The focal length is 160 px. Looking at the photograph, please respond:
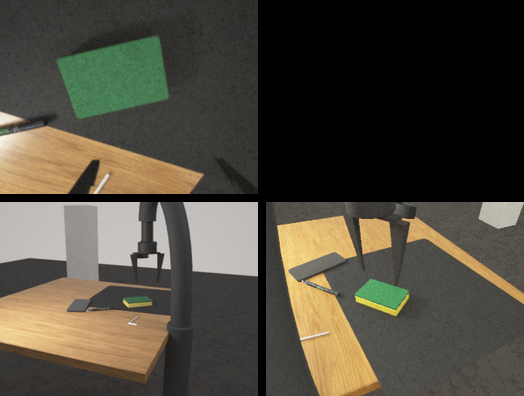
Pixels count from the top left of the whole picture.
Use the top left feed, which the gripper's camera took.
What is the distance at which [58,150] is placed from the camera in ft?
0.753

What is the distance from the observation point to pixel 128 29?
178 mm

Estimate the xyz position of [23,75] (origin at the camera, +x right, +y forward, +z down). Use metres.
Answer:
(-0.127, 0.194, -0.026)

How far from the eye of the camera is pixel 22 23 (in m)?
0.175

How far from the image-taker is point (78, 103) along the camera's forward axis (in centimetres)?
18.0

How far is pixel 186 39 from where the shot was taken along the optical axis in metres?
0.182

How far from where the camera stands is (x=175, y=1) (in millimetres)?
169

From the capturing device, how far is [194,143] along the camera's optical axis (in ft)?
0.751

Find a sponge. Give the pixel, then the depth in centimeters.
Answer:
(115, 77), 17.1 centimeters

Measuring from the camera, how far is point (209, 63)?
0.630ft

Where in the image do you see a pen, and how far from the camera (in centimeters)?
(4, 131), 20.6 centimeters

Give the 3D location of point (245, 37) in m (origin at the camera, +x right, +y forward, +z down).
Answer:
(0.140, 0.182, -0.071)
